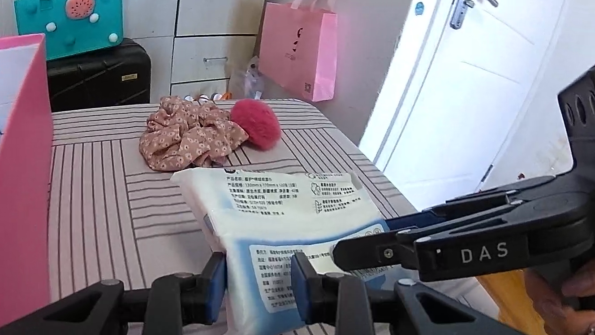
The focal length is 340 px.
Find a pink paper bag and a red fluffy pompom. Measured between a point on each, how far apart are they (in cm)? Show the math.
Pink paper bag: at (297, 50), depth ≈ 93.5 cm
Red fluffy pompom: at (257, 126), depth ≈ 34.6 cm
Gap in the image plane ≈ 35.4 cm
Depth gap = 93.5 - 34.6 = 58.9 cm
Straight-line distance = sqrt(gap in the image plane^2 + depth gap^2) = sqrt(35.4^2 + 58.9^2) = 68.7 cm
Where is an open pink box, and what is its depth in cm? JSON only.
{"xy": [17, 175], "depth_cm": 14.9}
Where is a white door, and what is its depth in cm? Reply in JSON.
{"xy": [470, 63], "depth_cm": 83.2}
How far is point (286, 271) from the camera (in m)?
0.163
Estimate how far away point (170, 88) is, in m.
1.209
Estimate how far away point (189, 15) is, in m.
1.052
